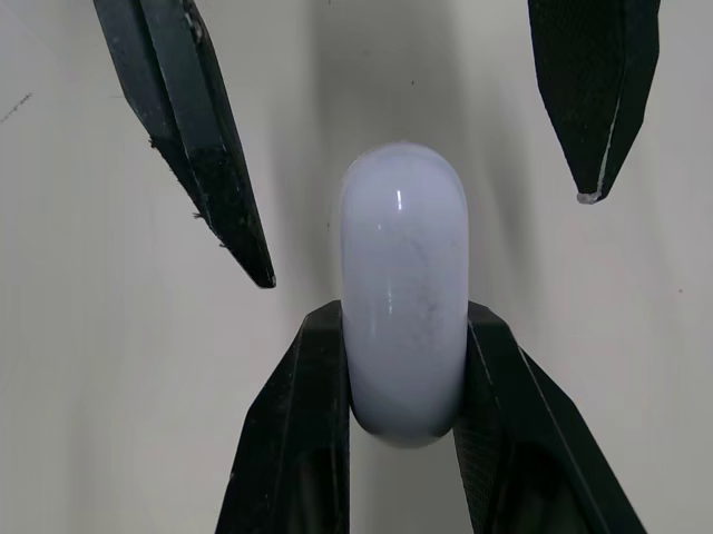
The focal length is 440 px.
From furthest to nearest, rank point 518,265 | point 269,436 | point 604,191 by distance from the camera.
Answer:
point 518,265 > point 604,191 > point 269,436

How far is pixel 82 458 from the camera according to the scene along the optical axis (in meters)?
0.14

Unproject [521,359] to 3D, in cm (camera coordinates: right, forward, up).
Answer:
(2.5, 6.7, -1.4)

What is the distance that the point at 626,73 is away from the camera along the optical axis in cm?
7.8

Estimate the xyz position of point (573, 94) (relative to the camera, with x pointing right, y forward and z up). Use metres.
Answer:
(0.044, 0.088, 0.036)

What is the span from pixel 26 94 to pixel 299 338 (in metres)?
0.17

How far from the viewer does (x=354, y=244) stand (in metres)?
0.07

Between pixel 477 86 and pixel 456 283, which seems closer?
pixel 456 283

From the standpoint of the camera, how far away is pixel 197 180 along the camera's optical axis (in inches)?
2.87

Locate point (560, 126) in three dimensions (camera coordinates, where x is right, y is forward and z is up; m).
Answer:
(0.044, 0.095, 0.031)

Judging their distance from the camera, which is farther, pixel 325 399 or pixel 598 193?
pixel 598 193

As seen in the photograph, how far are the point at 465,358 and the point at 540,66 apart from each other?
2.71 inches

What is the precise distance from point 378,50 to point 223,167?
133mm

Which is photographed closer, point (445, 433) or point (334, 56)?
point (445, 433)

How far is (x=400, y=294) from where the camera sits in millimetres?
66

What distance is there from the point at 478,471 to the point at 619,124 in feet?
0.22

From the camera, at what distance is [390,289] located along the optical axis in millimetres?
66

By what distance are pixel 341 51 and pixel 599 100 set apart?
12.3 centimetres

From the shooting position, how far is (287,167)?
16.8 centimetres

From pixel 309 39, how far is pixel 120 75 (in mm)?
125

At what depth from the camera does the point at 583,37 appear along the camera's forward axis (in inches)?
3.27

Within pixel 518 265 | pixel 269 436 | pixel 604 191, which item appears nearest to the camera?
pixel 269 436

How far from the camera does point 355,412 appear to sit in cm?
7.4
